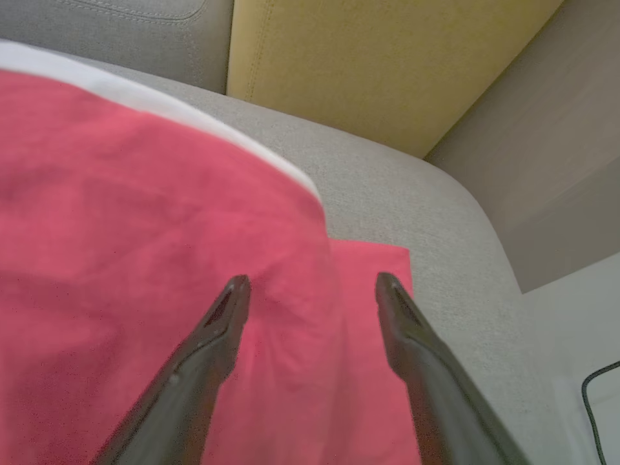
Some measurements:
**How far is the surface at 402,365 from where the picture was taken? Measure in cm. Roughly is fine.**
8 cm

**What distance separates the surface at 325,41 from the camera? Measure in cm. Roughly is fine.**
34 cm

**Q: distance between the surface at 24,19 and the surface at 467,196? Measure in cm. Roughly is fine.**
52 cm

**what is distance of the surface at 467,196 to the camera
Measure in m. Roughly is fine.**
0.38 m

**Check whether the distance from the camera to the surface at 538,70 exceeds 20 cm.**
yes

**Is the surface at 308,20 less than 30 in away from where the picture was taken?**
yes

